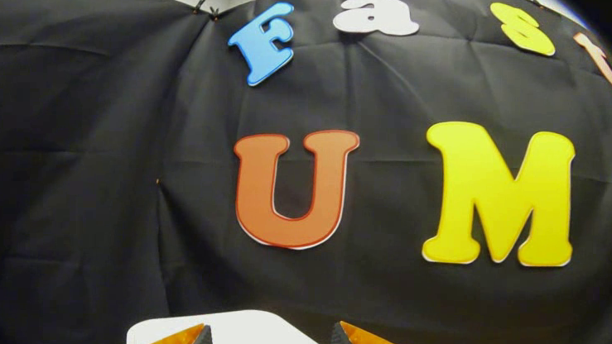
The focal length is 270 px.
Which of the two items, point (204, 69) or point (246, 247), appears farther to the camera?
point (204, 69)

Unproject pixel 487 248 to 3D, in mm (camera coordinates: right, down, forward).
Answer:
(342, 137, 388)

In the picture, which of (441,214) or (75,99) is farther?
(75,99)

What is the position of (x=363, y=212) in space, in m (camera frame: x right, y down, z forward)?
(0.112, 0.087, 0.501)

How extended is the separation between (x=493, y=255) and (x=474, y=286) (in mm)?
77

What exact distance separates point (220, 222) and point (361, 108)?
448 mm

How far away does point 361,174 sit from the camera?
52.0 cm

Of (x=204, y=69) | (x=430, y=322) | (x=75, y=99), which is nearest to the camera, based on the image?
(x=430, y=322)

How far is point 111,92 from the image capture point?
625mm

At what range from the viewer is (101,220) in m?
0.571

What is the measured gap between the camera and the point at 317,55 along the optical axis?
2.112ft

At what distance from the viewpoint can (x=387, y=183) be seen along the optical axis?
495 millimetres

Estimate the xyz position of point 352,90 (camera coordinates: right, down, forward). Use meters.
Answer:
(0.109, -0.218, 0.584)

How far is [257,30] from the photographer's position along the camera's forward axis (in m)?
0.743

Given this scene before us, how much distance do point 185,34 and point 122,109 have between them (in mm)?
426

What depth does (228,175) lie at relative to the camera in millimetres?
643

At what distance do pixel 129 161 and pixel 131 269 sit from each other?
0.367 m

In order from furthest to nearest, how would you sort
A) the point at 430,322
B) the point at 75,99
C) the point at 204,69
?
the point at 204,69 → the point at 75,99 → the point at 430,322

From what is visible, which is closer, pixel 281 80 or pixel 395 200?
pixel 395 200

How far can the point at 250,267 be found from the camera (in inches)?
21.93

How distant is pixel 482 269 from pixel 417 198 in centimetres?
20.2

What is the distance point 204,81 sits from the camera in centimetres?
75.4

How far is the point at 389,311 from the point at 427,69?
59.4 centimetres
